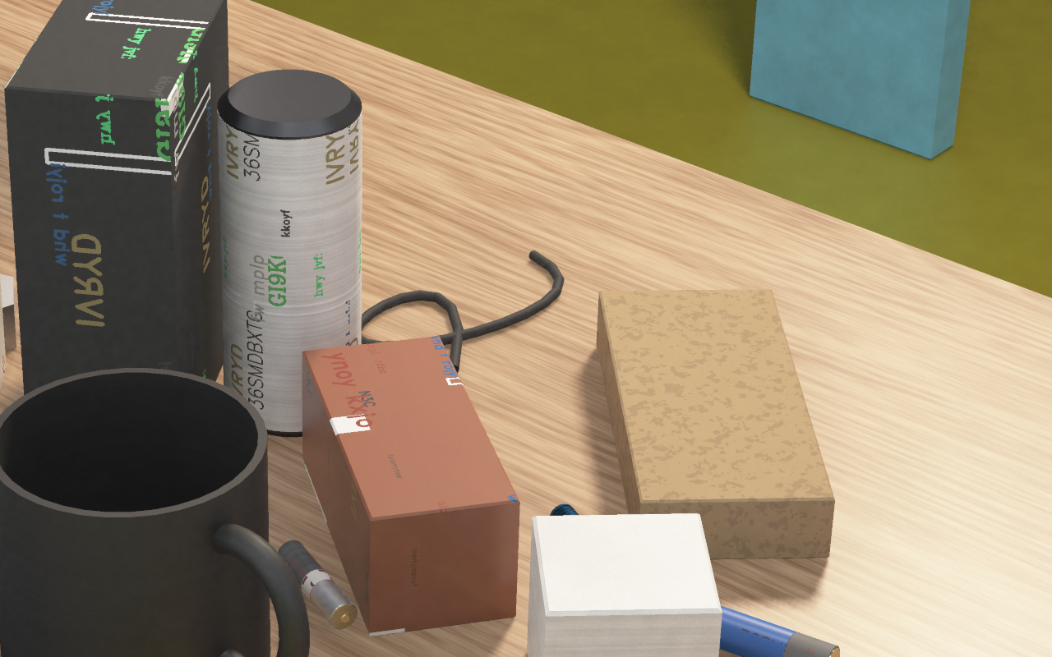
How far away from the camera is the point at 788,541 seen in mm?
1047

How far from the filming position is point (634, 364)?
43.92 inches

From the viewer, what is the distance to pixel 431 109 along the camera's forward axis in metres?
1.363

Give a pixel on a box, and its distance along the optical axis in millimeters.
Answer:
(409, 486), 995 millimeters

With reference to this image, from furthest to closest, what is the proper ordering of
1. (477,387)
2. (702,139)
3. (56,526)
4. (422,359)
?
(702,139), (477,387), (422,359), (56,526)

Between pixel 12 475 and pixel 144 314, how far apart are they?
0.114m

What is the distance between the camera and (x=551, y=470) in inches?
43.20

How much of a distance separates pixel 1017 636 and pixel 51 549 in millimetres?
338

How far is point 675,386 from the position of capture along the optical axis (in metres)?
1.102

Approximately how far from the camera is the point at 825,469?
105.7 cm

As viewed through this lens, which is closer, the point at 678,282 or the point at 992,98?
the point at 678,282

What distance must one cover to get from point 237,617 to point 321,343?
0.168 metres

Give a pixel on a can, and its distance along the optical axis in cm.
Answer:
(288, 232), 106.2 cm

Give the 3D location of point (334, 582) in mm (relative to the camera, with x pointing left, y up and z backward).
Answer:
(67, -89, -1015)

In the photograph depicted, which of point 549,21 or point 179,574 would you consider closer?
point 179,574

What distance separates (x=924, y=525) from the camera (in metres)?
1.073

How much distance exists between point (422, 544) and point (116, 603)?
0.383ft

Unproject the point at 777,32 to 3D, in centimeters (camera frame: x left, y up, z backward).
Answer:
(-30.3, 35.7, -349.4)

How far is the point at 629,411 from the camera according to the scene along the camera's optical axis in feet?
3.561
